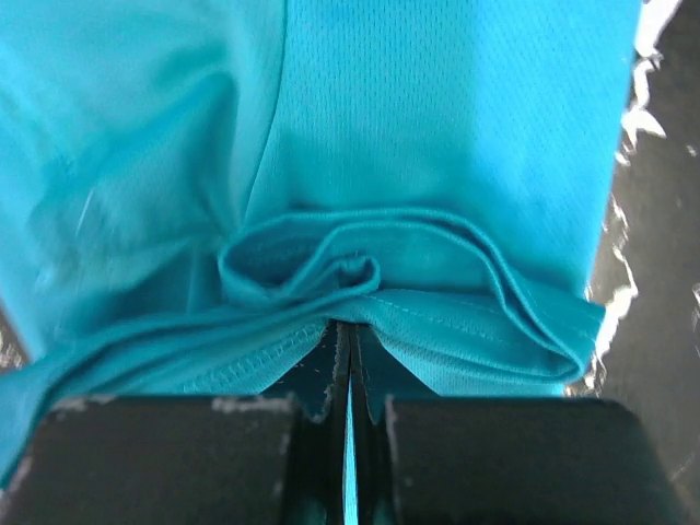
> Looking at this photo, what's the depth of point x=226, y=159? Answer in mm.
Estimated at 125 millimetres.
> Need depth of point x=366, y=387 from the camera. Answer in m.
Around 0.082 metres.
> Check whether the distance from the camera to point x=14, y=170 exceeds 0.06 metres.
yes
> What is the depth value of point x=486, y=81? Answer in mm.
It's 111 millimetres away.
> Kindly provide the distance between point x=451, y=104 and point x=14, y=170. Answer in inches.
Around 5.1 inches, point to point.
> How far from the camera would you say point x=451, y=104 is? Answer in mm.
Close to 114 millimetres.
